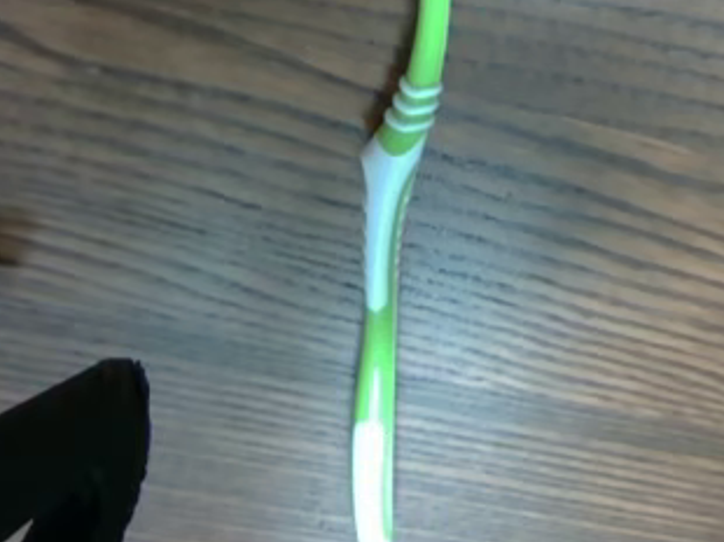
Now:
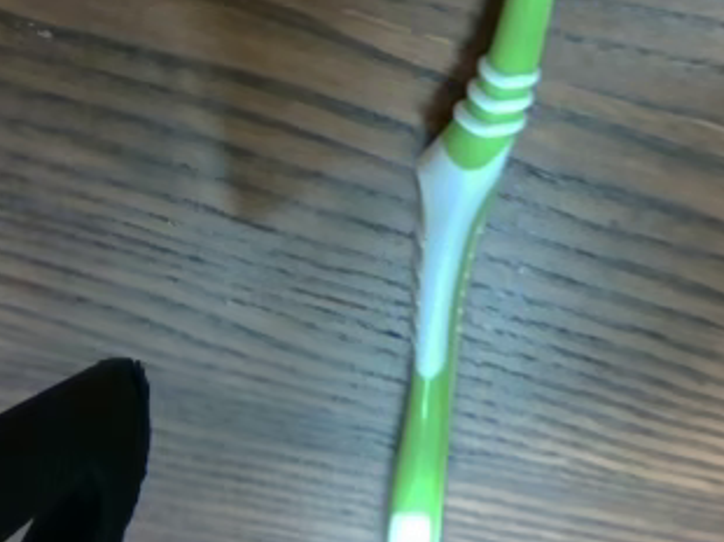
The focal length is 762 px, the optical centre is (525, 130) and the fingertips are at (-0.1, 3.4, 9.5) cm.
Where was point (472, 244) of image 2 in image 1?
[402, 211]
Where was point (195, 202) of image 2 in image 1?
[200, 188]
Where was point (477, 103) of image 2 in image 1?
[399, 109]
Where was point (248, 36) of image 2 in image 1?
[238, 67]
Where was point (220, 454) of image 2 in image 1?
[222, 386]
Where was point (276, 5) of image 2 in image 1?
[258, 45]
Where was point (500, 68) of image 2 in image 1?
[414, 84]
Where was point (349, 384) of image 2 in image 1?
[319, 326]
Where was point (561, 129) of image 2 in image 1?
[464, 126]
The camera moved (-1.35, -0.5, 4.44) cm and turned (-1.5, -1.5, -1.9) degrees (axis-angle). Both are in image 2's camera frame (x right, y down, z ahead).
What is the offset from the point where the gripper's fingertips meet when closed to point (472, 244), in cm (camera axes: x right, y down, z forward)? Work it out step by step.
Same point in image 1: (402, 211)
Lens distortion: small
Corrected for the turn = (402, 211) rotated by (1.5, 1.5, 1.9) degrees = (420, 187)
Shift in y = 187 - 244 = -57 px
Pixels from centre = 187 - 130 = 57 px
Depth = (focal length * move down - pixels from centre * move ahead) / shift = (762 * (-0.5) - 57 * 4.44) / (-57) = (-381 - 253.08) / (-57) = -634.08 / (-57) = 11.1 cm
Right of the camera = (x - centre x) * depth / focal length = (472 - 525) * 11.1 / 762 = -0.8 cm
Down from the camera = (y - centre y) * depth / focal length = (244 - 130) * 11.1 / 762 = 1.7 cm
From the fingertips = (right, down, depth) - fingertips = (-0.8, 1.7, 11.1) - (-0.1, 3.4, 9.5) = (-0.7, -1.7, 1.6) cm
Between the fingers? no
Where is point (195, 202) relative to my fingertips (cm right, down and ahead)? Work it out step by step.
Same point in image 1: (200, 188)
Lens distortion: small
Corrected for the turn = (200, 188) rotated by (1.5, 1.5, 1.9) degrees = (222, 157)
Shift in y = 157 - 202 = -45 px
Pixels from centre = 157 - 130 = 27 px
Depth = (focal length * move down - pixels from centre * move ahead) / shift = (762 * (-0.5) - 27 * 4.44) / (-45) = (-381 - 119.88) / (-45) = -500.88 / (-45) = 11.1 cm
Right of the camera = (x - centre x) * depth / focal length = (195 - 525) * 11.1 / 762 = -4.8 cm
Down from the camera = (y - centre y) * depth / focal length = (202 - 130) * 11.1 / 762 = 1.0 cm
From the fingertips = (right, down, depth) - fingertips = (-4.8, 1.0, 11.1) - (-0.1, 3.4, 9.5) = (-4.7, -2.4, 1.6) cm
Between the fingers? no
